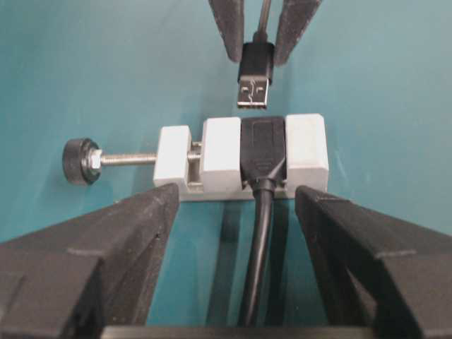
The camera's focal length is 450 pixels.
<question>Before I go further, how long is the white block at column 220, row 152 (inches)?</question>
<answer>~1.0 in</answer>
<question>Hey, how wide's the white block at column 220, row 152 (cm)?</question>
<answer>~1.3 cm</answer>
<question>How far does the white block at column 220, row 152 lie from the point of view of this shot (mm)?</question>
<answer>~155 mm</answer>
